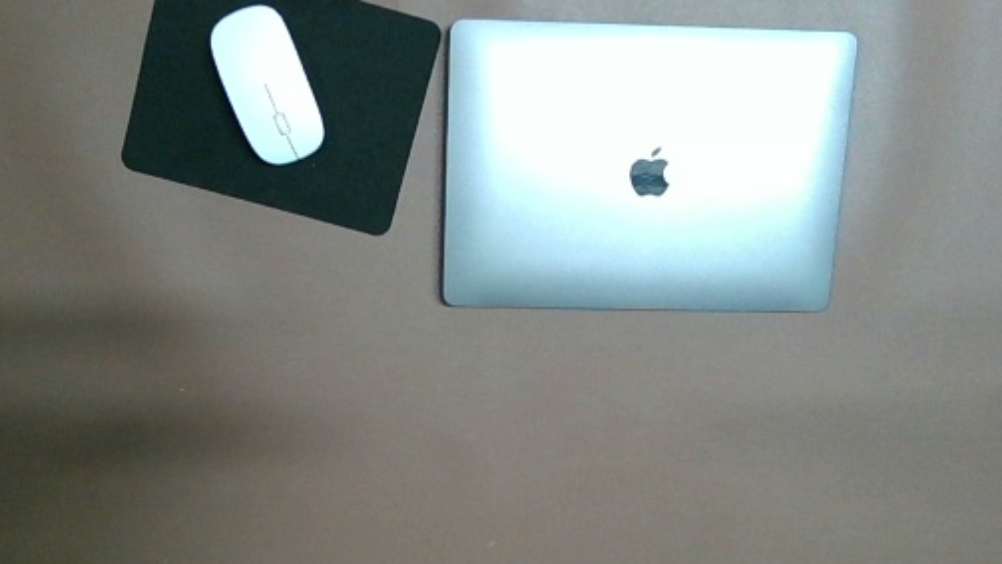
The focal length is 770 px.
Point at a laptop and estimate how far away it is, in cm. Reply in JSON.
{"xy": [638, 166], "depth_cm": 58.2}
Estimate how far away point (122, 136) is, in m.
0.576
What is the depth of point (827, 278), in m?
0.602
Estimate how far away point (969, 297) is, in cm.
61.1
